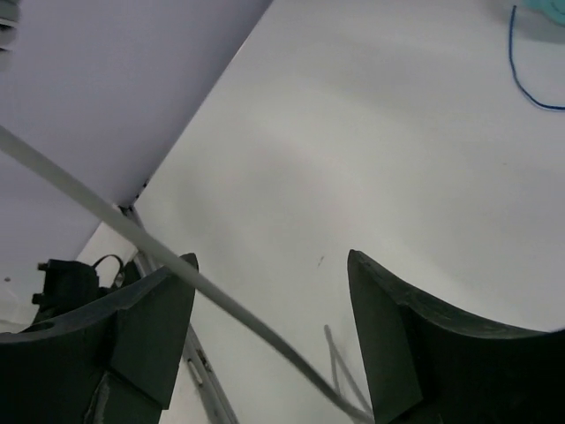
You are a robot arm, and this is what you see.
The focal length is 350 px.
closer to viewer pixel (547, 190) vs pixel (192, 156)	Pixel (547, 190)
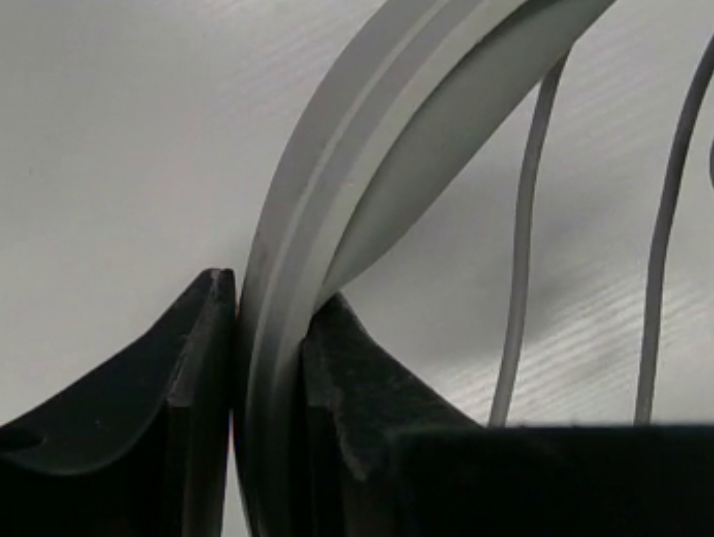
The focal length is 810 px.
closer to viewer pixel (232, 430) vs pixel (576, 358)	Pixel (232, 430)
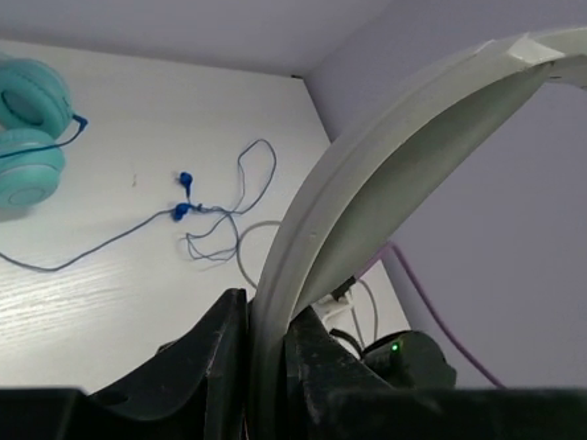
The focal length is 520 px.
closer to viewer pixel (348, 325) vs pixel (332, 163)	Pixel (332, 163)
